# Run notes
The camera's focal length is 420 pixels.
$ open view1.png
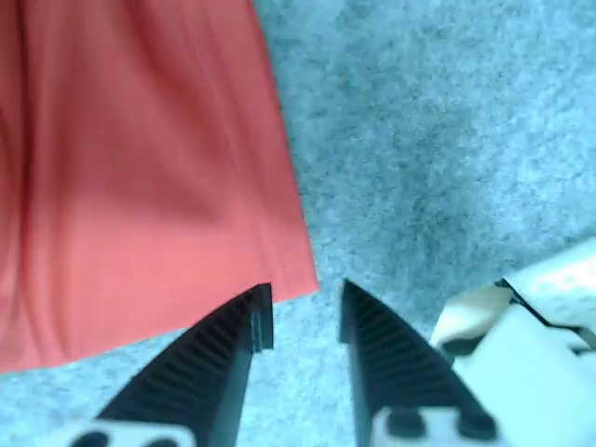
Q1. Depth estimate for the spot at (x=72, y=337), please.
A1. ~15.5 centimeters

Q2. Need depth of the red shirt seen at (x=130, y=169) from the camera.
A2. ~13.1 centimeters

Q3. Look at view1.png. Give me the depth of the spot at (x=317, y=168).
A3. ~14.3 centimeters

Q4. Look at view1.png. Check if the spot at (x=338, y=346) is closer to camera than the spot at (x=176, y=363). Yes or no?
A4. No

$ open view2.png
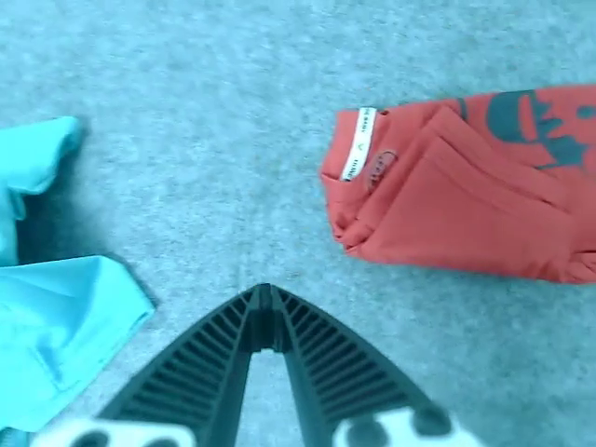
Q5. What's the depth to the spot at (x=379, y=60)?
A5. ~31.6 centimeters

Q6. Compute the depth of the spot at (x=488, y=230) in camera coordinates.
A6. ~27.0 centimeters

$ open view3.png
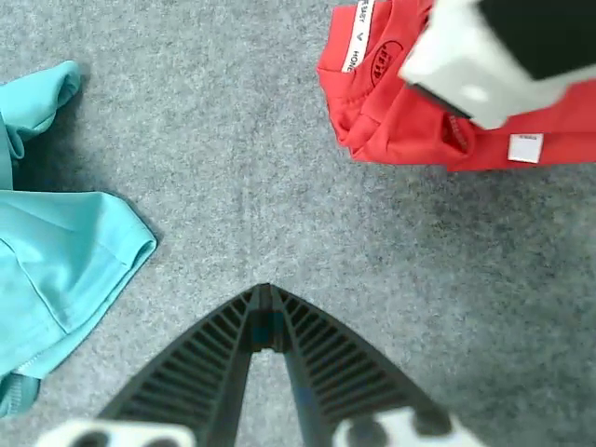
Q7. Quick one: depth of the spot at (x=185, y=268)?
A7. ~28.5 centimeters

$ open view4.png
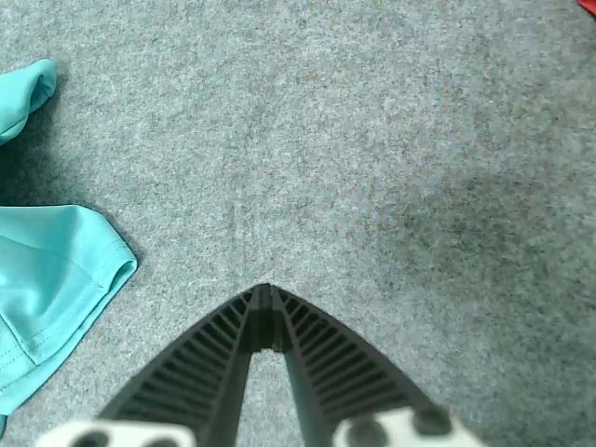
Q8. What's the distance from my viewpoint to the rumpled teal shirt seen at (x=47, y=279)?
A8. ~25.8 centimeters

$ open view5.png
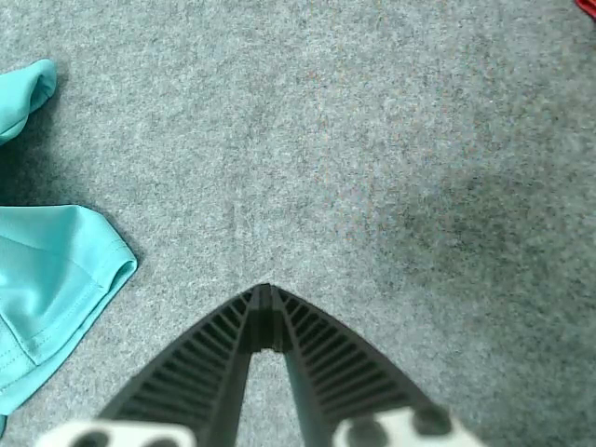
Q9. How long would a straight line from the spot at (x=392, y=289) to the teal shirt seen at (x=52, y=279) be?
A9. ~20.5 centimeters

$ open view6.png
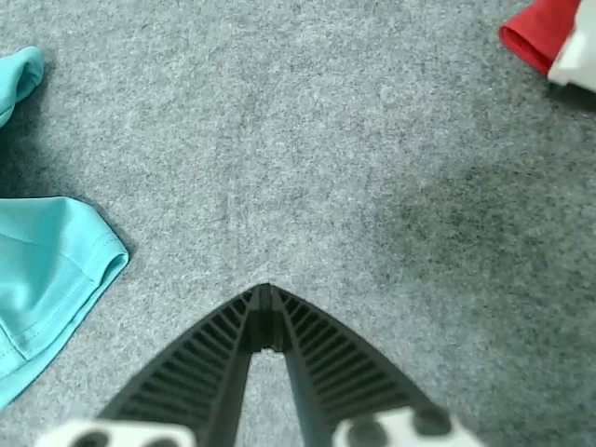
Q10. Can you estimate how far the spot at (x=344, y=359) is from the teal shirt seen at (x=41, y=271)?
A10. ~22.9 centimeters

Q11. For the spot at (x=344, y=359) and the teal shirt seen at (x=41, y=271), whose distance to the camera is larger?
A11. The teal shirt seen at (x=41, y=271)

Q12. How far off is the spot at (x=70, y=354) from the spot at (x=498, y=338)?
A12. ~24.0 centimeters

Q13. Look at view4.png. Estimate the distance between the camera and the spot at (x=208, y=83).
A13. ~27.1 centimeters

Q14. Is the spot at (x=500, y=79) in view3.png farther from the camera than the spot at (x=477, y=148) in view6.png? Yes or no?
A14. No

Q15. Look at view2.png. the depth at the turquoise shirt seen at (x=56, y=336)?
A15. ~30.0 centimeters

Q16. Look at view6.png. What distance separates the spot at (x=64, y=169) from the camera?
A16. ~27.5 centimeters

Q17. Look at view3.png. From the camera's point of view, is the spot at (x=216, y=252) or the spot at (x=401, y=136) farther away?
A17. The spot at (x=216, y=252)

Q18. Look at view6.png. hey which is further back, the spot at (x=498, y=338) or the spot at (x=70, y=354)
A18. The spot at (x=70, y=354)

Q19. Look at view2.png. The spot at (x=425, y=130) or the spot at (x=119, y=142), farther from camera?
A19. The spot at (x=119, y=142)

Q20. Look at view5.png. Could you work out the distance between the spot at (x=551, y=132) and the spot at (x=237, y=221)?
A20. ~17.6 centimeters

